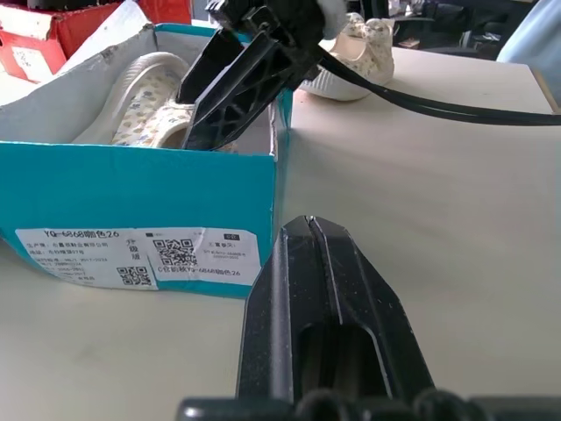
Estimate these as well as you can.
Q1. what depth is pixel (253, 176) at
(1) 20 cm (2) 12 cm
A1. (2) 12 cm

Q2. Distance from camera: which is greater, pixel (127, 154) or pixel (519, 99)?
(1) pixel (519, 99) (2) pixel (127, 154)
A2. (1) pixel (519, 99)

Q3. Which of pixel (24, 132) and pixel (345, 141) is at the front, depth-wise?
(1) pixel (345, 141) (2) pixel (24, 132)
A3. (2) pixel (24, 132)

Q4. Kindly provide the distance between pixel (345, 141) and pixel (127, 154).
(1) 34 cm (2) 15 cm (3) 23 cm
A4. (3) 23 cm

Q5. I need the actual distance from pixel (519, 99) to pixel (253, 176), not the on-screen one.
(1) 45 cm (2) 28 cm
A5. (1) 45 cm

Q6. Distance of pixel (59, 369) from the lens?
(1) 8 cm (2) 14 cm
A6. (2) 14 cm

Q7. How far is pixel (59, 369) located from pixel (343, 168)?
(1) 38 cm (2) 22 cm
A7. (2) 22 cm

